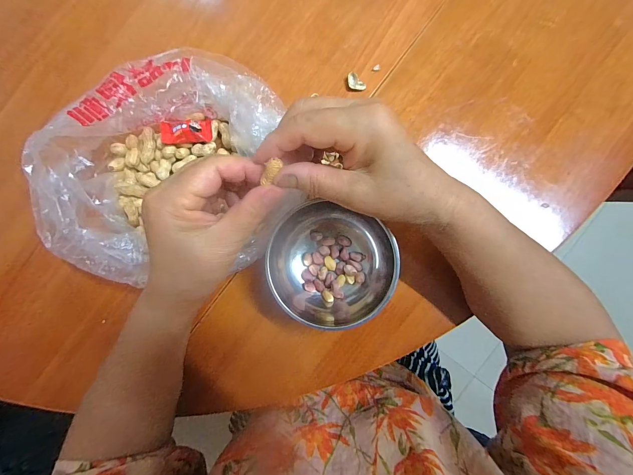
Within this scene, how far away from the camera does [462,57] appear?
1.026ft

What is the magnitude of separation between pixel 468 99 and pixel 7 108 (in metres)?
0.535

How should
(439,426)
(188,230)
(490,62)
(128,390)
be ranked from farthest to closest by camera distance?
1. (490,62)
2. (439,426)
3. (128,390)
4. (188,230)

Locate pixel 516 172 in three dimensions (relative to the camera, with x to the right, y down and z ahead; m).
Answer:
(0.212, -0.068, 0.309)

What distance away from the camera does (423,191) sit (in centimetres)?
19.5

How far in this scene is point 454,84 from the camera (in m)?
0.312

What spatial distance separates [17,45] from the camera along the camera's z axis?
35.1cm

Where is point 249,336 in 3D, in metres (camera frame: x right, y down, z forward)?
(-0.074, 0.108, 0.319)

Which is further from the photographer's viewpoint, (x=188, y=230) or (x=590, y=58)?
(x=590, y=58)

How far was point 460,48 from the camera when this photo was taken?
313 mm

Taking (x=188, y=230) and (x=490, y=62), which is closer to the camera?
(x=188, y=230)

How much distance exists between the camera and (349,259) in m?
0.293

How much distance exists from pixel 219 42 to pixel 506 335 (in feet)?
1.420

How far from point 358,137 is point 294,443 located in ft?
0.944

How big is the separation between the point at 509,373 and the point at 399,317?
107 mm

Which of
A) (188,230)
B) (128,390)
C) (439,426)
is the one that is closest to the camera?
(188,230)

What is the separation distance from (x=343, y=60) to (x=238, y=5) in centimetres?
13.8

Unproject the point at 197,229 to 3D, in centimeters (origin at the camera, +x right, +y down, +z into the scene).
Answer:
(-8.0, -0.5, 19.4)

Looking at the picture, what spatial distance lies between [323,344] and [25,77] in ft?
1.541

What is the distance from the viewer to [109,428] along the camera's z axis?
0.827ft

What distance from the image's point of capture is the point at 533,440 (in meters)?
0.220

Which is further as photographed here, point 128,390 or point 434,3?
point 434,3

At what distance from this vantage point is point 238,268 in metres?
0.286
